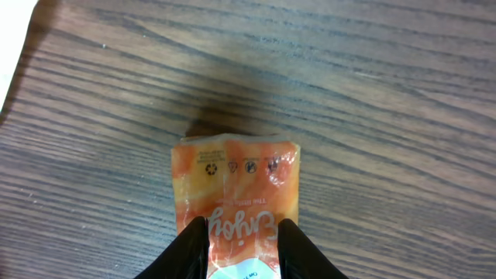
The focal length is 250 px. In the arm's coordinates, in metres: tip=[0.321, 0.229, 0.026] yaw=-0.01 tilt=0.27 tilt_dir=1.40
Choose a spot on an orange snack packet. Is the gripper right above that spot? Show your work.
Orange snack packet: pixel (235, 170)
Going straight down, the gripper lands at: (244, 225)
Offset right in the image ≈ -0.003 m
Offset up in the image ≈ 0.021 m
Image right, in the arm's axes = (cos(yaw), sin(yaw)) = (cos(-0.01), sin(-0.01)) = (1.000, -0.010)
Image up, in the arm's axes = (-sin(yaw), cos(yaw)) = (0.010, 1.000)
Move = offset right · image right + offset up · image up = -0.003 · (1.000, -0.010) + 0.021 · (0.010, 1.000) = (-0.003, 0.021) m
Goal = tip + move = (0.321, 0.229) + (-0.003, 0.021) = (0.318, 0.250) m
Length of the move = √((-0.003)² + 0.021²) = 0.021 m
Lined up (within 0.02 m)? 0.021 ≥ 0.02, so no
